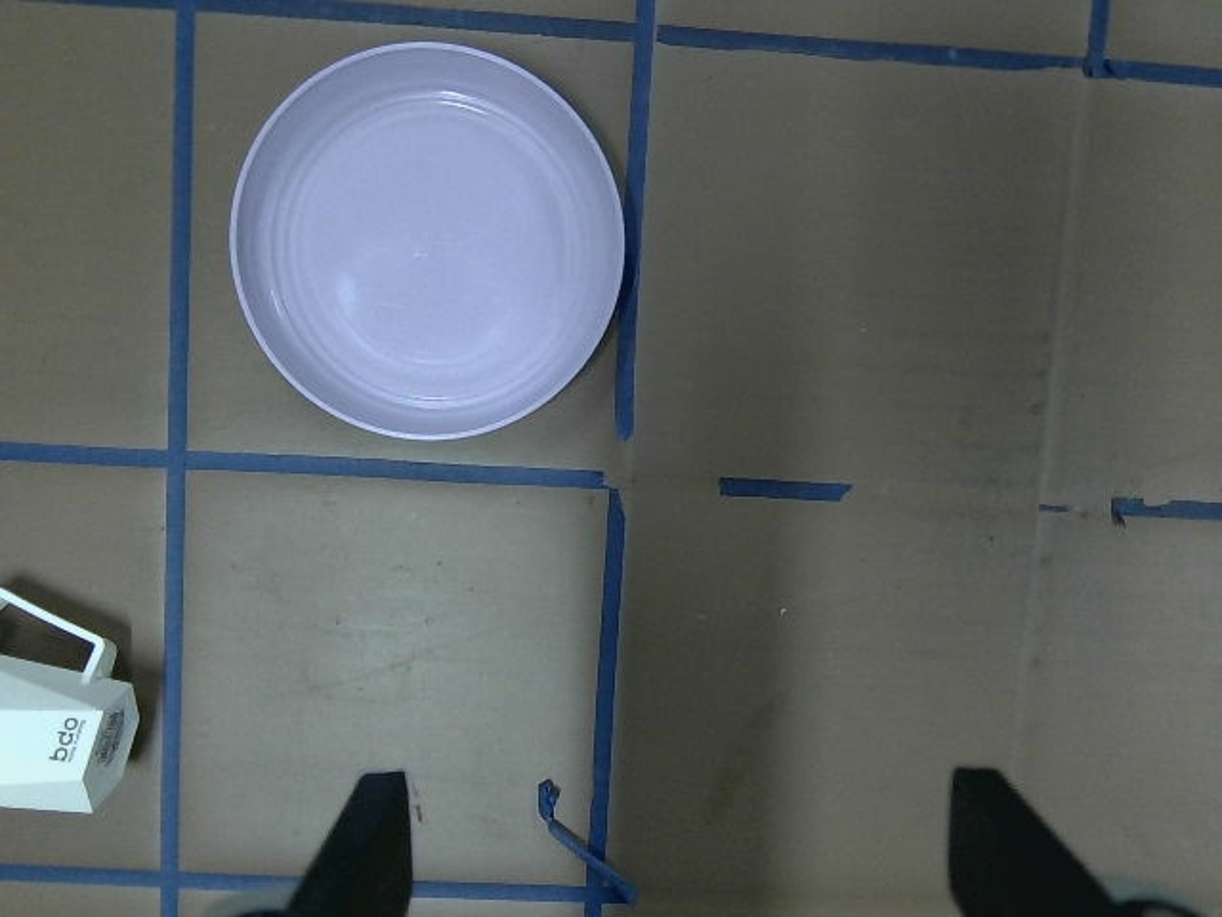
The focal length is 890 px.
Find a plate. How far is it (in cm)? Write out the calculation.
Position in the image: (426, 228)
Endpoints: (426, 42), (426, 438)
Size in pixels = 438 - 42 = 396 px
True size ≈ 19.4 cm
Depth = focal length × true size / size in pixels = 890 × 19.4 / 396 = 43.6 cm
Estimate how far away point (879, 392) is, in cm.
47.1
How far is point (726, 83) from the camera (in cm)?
45.4
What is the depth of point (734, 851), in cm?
49.0
